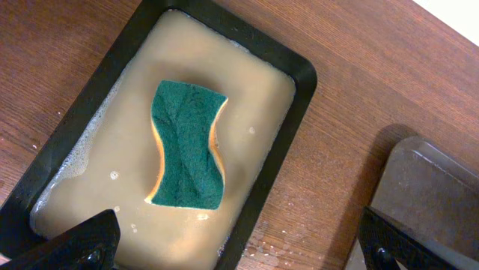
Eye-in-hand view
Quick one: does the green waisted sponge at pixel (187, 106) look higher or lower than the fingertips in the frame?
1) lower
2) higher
2)
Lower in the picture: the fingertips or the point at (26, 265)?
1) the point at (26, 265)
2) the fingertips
1)
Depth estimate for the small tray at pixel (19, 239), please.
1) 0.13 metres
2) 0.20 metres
2)
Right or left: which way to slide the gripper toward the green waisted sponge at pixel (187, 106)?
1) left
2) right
1)
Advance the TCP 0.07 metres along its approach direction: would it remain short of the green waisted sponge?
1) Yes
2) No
1)
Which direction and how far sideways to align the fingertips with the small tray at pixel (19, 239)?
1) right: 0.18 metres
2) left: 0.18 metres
2)
